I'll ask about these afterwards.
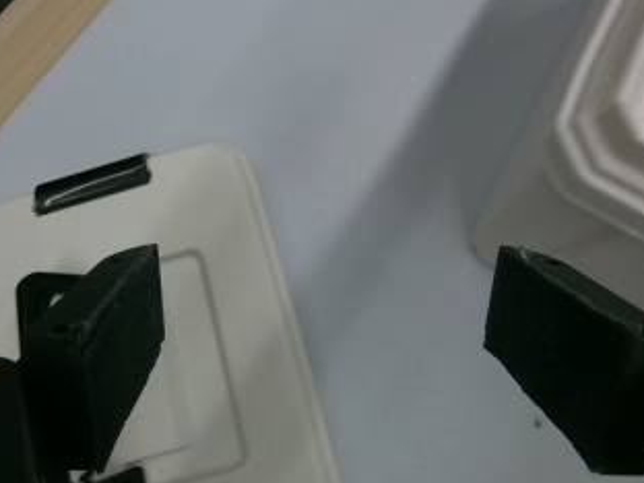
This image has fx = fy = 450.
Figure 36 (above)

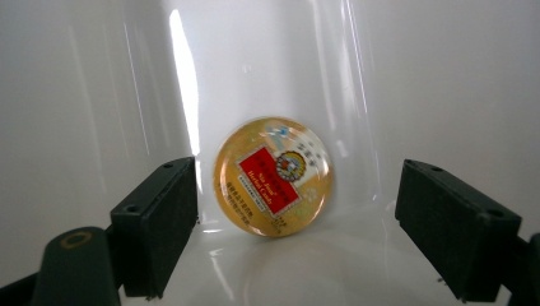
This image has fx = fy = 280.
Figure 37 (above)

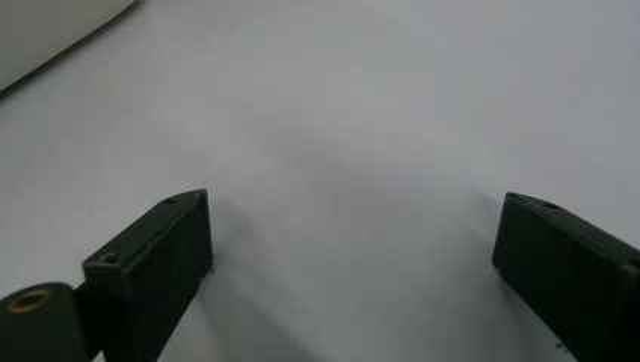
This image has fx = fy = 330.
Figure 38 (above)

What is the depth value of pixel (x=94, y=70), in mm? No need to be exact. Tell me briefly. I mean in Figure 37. The camera sees pixel (x=94, y=70) at a depth of 187 mm.
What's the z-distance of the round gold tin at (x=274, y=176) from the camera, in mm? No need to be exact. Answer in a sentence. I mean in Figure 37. The round gold tin at (x=274, y=176) sits 191 mm from the camera.
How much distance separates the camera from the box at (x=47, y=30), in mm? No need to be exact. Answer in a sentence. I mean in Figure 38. The distance between the camera and the box at (x=47, y=30) comes out to 125 mm.
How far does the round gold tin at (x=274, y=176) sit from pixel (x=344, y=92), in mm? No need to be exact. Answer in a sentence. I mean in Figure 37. The vector from pixel (x=344, y=92) to the round gold tin at (x=274, y=176) has a length of 77 mm.
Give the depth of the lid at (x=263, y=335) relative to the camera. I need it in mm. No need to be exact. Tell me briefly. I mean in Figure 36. The depth at the lid at (x=263, y=335) is 226 mm.
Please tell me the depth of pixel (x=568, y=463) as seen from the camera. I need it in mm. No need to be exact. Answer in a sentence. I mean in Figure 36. Seen from the camera, pixel (x=568, y=463) lies at a depth of 238 mm.
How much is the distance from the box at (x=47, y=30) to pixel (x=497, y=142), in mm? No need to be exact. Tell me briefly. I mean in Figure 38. The box at (x=47, y=30) and pixel (x=497, y=142) are 175 mm apart.
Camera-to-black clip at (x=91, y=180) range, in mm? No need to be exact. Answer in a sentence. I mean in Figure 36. Along the camera's viewing axis, the black clip at (x=91, y=180) is 250 mm out.
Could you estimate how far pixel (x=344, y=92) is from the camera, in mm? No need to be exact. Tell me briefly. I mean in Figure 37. The distance from the camera to pixel (x=344, y=92) is 196 mm.
